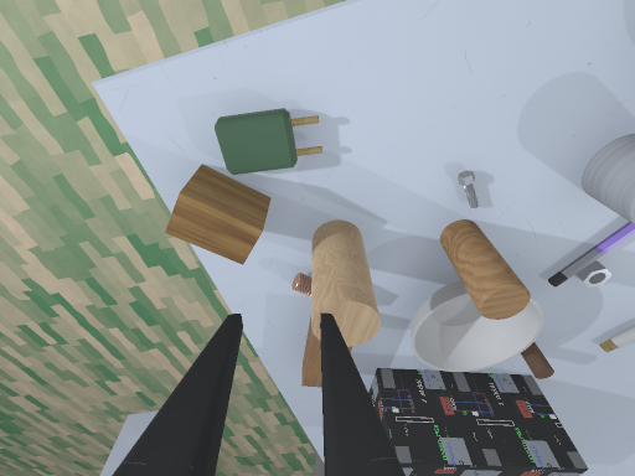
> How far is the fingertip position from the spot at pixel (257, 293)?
Distance from the fingertips to the spot at pixel (257, 293): 18.5cm.
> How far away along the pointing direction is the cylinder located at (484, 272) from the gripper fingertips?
Depth-wise, along the approach, the cylinder located at (484, 272) lies in front of the fingers by 7.6cm.
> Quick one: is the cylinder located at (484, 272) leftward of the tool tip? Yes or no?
No.
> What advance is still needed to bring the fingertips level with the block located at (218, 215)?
The along-axis distance from the fingertips to the block located at (218, 215) works out to 9.1cm.
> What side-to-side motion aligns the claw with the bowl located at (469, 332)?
Taken left-right from the claw, the bowl located at (469, 332) is located 16.4cm right.
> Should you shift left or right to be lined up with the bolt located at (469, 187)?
Measured against the claw, the bolt located at (469, 187) lies right.
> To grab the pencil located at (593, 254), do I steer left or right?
The pencil located at (593, 254) is positioned to the gripper's right.
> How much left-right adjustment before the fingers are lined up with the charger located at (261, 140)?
In the left-right direction, the charger located at (261, 140) is displaced from the claw by 1.9cm left.
